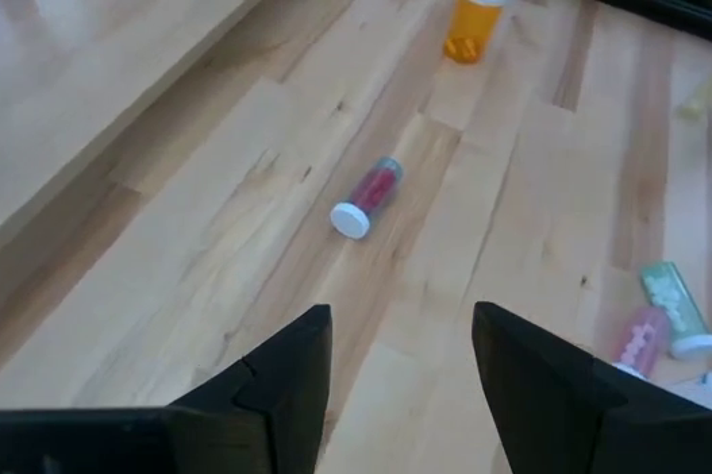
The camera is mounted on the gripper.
Input: Scanning this photo from top to bottom, which do you reach first, the pink-red vial at (x=353, y=214) or the orange bottle at (x=473, y=38)?
(A) the orange bottle
(B) the pink-red vial
Output: A
Input: Scanning the photo from top to bottom, which of the pink-red vial at (x=353, y=214) or the orange bottle at (x=473, y=38) would you reach last?
(A) the orange bottle
(B) the pink-red vial
Output: B
